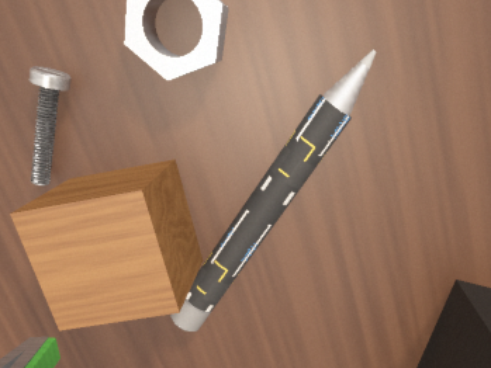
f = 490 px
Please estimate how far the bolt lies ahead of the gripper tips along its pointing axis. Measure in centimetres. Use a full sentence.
The forward offset of the bolt from the gripper's fingertips along the gripper's axis is 6.2 cm.
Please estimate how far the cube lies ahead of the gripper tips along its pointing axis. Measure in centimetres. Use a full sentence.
The forward offset of the cube from the gripper's fingertips along the gripper's axis is 3.1 cm.
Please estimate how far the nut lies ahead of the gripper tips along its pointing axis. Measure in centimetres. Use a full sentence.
The forward offset of the nut from the gripper's fingertips along the gripper's axis is 5.9 cm.
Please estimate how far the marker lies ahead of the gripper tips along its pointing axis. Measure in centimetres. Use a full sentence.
The forward offset of the marker from the gripper's fingertips along the gripper's axis is 5.5 cm.
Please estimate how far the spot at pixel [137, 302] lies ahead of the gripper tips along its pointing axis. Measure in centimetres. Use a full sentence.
The forward offset of the spot at pixel [137, 302] from the gripper's fingertips along the gripper's axis is 3.1 cm.
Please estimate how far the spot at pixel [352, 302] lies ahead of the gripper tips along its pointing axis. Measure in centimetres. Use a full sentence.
The forward offset of the spot at pixel [352, 302] from the gripper's fingertips along the gripper's axis is 6.6 cm.
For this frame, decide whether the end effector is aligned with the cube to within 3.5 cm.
No.
